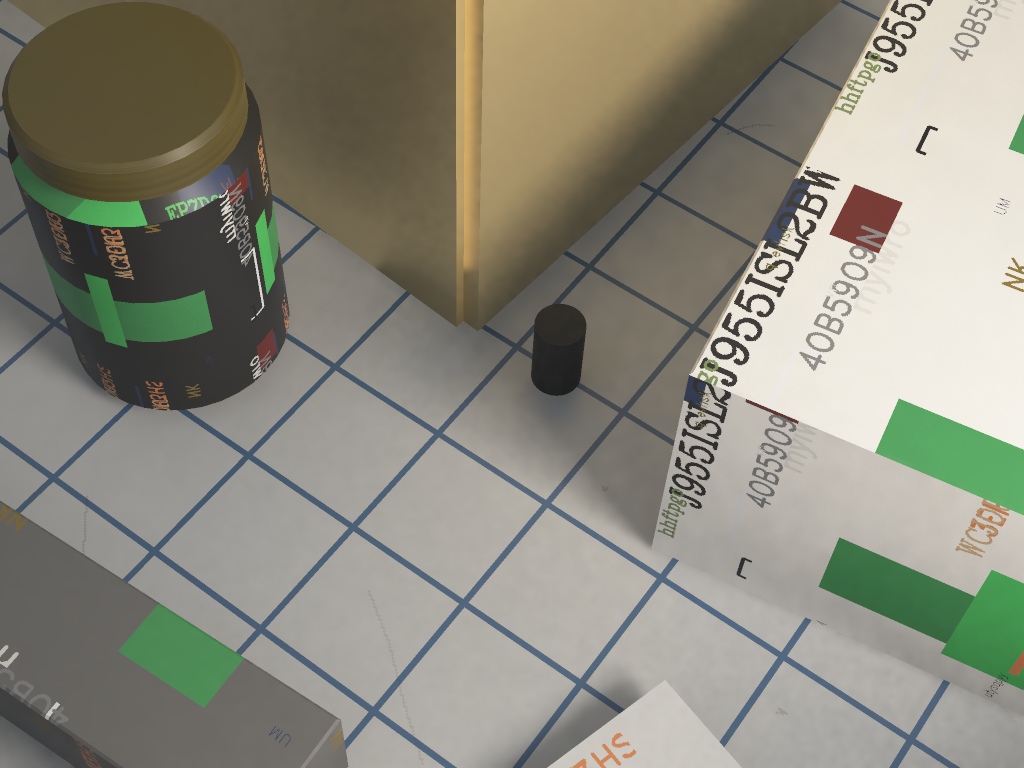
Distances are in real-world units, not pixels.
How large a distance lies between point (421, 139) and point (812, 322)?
5.10 inches

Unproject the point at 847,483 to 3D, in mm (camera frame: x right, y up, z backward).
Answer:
(86, -26, -404)

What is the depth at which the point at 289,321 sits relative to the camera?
52.2 centimetres

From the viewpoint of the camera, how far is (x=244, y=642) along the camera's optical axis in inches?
18.01

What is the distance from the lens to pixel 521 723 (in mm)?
446

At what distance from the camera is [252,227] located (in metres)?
0.45

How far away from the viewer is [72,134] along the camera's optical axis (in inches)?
16.19

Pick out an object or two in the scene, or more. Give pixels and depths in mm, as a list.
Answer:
- jar (150, 201): 420 mm

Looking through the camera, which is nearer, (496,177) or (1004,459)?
(1004,459)

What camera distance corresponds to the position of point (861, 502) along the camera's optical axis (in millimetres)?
408

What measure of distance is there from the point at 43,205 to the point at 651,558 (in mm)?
204

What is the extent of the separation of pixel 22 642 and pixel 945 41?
31.6 centimetres

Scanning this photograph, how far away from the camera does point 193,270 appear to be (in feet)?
1.45

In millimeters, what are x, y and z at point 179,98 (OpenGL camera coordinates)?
(-89, 76, -419)

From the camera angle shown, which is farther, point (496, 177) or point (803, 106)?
point (803, 106)

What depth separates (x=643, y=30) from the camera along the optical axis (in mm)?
489

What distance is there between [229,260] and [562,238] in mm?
130

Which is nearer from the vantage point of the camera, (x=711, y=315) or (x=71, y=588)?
(x=71, y=588)
